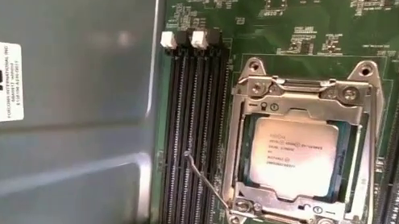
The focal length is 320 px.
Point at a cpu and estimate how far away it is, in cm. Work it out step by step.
Pixel: (298, 155)
Edges: (251, 152), (334, 165)
Apparent size = sqrt((334 - 251)^2 + (165 - 152)^2) = 84 px
Real size ≈ 4.3 cm
Distance from the camera = focal length * real size / apparent size = 320 * 4.3 / 84 = 16.4 cm
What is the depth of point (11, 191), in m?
0.134
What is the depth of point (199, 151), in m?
0.202
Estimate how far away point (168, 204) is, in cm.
22.0
